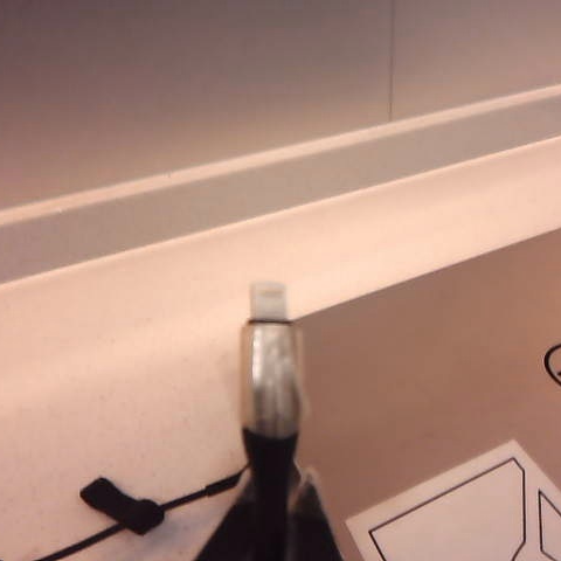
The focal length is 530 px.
**State whether the laptop appears left or right of the gripper.**
right

**gripper pushed 6 cm where it points... still short of the laptop?**
yes

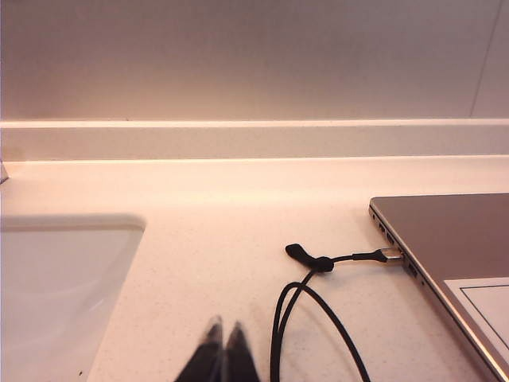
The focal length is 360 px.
**State whether the silver laptop appears left or right of the gripper.**
right

**gripper pushed 40 cm where it points... still short of the silver laptop?**
no

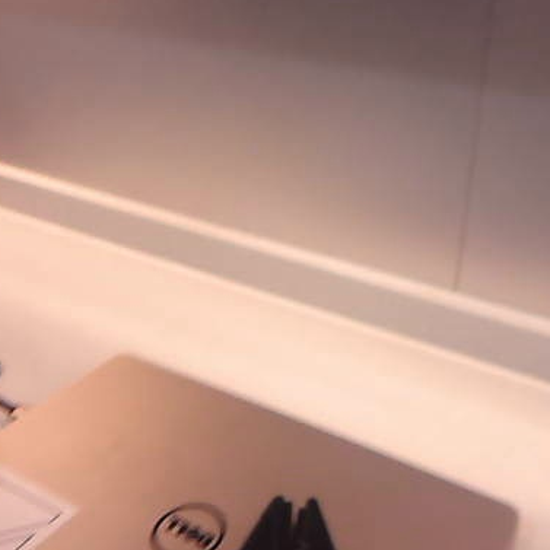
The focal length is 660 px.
**State whether the silver laptop appears left or right of the gripper.**
left

**gripper pushed 35 cm where it points... still short of the silver laptop?**
no

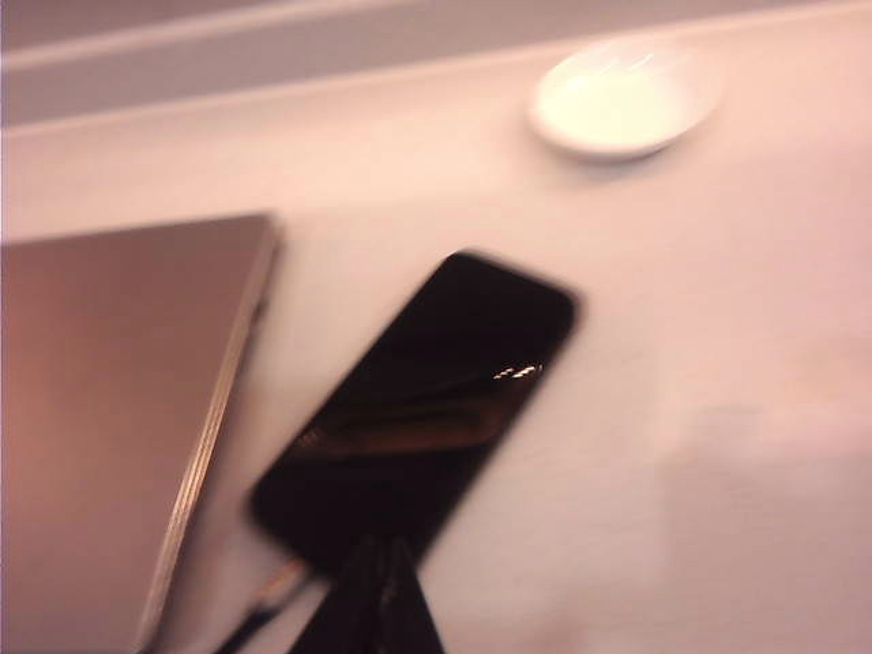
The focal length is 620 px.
**State whether the small white shallow dish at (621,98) appears left or right of the gripper.**
right

**gripper pushed 26 cm where it points... still short of the phone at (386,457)?**
no

